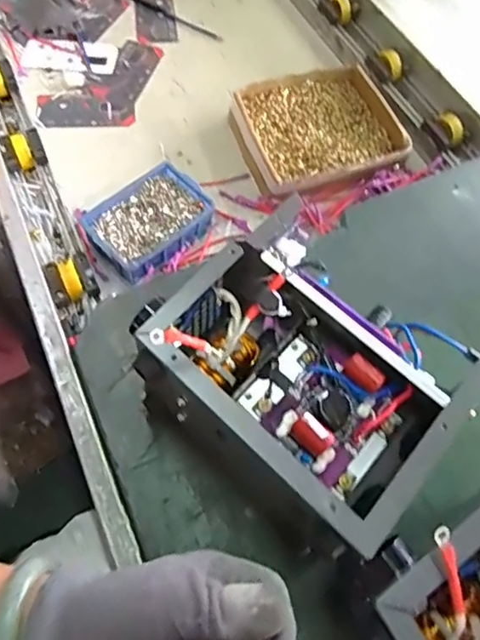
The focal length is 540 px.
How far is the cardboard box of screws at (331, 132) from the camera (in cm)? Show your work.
Opposite edges: (240, 151), (390, 107)
Actual size ~ 22.6 cm
Size in pixels = sqrt((390 - 240)**2 + (151 - 107)**2) = 156 px
Distance from the camera = focal length * actual size / size in pixels = 540 * 22.6 / 156 = 78.2 cm
